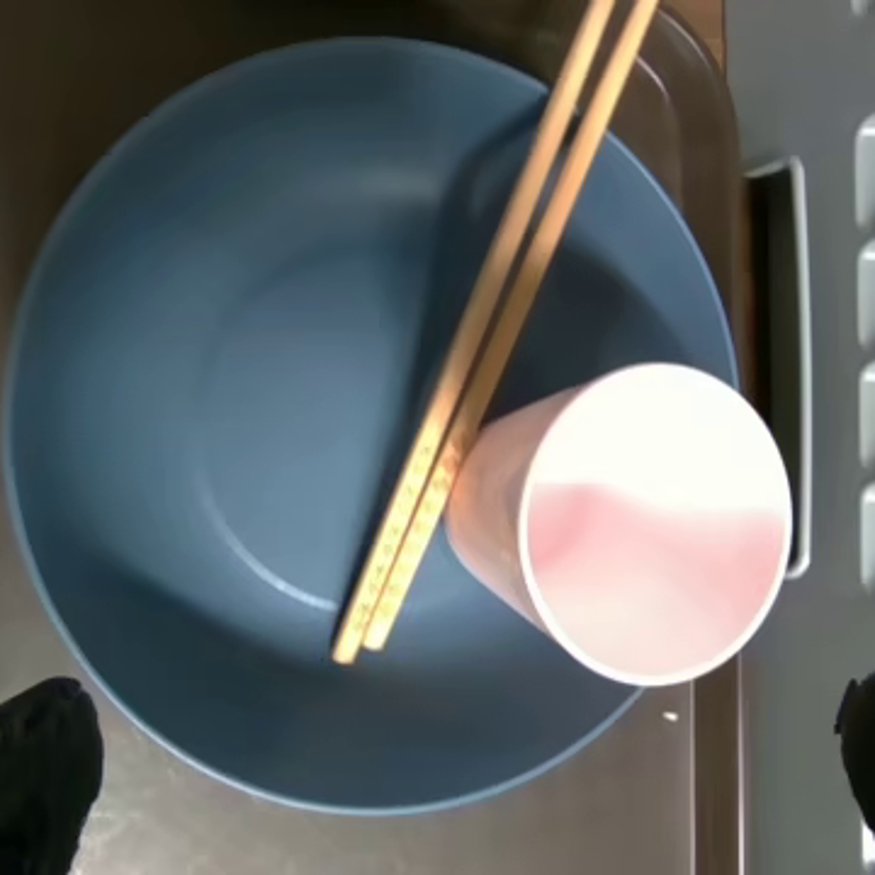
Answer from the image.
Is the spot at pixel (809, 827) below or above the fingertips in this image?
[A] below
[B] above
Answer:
[A] below
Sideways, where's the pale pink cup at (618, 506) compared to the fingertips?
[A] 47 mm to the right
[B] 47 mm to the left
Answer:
[A] 47 mm to the right
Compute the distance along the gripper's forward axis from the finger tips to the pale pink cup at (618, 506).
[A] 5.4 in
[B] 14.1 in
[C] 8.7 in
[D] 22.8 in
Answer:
[A] 5.4 in
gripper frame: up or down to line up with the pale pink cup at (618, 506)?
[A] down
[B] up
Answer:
[A] down
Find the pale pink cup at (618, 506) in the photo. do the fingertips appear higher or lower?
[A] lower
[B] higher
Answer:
[A] lower
